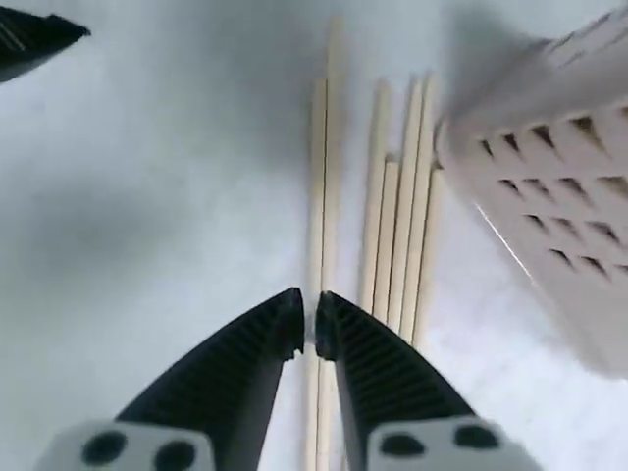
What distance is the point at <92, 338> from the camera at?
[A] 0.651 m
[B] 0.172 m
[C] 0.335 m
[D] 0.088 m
B
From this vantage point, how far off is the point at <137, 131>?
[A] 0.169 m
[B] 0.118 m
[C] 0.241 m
A
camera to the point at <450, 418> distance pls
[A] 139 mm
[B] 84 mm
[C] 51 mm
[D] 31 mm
B
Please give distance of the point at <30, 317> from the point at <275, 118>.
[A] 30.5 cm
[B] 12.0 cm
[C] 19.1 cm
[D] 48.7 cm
B
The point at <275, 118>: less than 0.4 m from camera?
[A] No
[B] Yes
B
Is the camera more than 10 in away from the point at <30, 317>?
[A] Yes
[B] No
B
